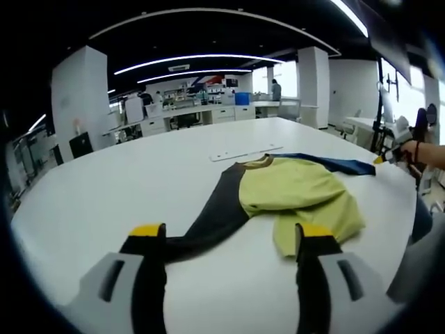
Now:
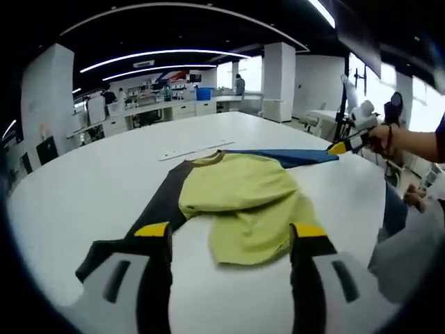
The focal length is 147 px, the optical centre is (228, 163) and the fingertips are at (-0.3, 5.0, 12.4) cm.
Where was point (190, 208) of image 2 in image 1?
[253, 207]
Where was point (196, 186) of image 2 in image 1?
[253, 187]
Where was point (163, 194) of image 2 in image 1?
[221, 194]
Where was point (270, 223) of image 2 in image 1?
[325, 220]
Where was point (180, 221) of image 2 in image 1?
[243, 219]
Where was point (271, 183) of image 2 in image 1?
[322, 184]
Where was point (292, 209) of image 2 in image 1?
[343, 208]
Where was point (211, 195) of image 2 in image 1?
[270, 195]
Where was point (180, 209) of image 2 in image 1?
[243, 208]
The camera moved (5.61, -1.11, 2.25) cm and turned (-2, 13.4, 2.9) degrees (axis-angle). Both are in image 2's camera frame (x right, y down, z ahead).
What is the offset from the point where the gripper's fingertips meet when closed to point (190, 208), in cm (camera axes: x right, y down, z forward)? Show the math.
Same point in image 1: (253, 207)
Lens distortion: too large to triangulate
Depth ≈ 25.1 cm
Right of the camera ≈ -7.0 cm
Down from the camera ≈ 8.1 cm
From the fingertips = (right, down, depth) - fingertips = (-7.0, 8.1, 25.1) - (-0.3, 5.0, 12.4) = (-6.7, 3.1, 12.7) cm
If I closed now, would that point be between the fingertips? no
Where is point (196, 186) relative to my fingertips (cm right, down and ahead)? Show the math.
Same point in image 1: (253, 187)
Lens distortion: too large to triangulate
Depth ≈ 32.3 cm
Right of the camera ≈ -7.2 cm
Down from the camera ≈ 5.1 cm
From the fingertips = (right, down, depth) - fingertips = (-7.2, 5.1, 32.3) - (-0.3, 5.0, 12.4) = (-6.9, 0.1, 19.9) cm
If I closed now, would that point be between the fingertips? no
